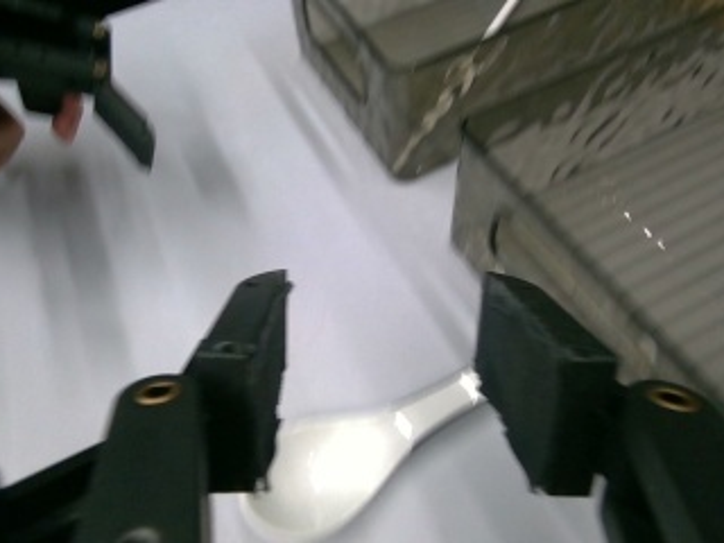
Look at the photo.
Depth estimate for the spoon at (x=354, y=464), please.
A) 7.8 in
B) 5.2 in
A
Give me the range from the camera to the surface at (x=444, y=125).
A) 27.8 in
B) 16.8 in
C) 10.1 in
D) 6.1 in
C
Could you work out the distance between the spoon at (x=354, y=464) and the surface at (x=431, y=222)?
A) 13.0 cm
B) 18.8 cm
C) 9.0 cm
A
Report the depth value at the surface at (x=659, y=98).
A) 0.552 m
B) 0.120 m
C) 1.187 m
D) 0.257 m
D
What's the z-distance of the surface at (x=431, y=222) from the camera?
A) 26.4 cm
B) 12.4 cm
A
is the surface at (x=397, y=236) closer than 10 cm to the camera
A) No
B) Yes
A
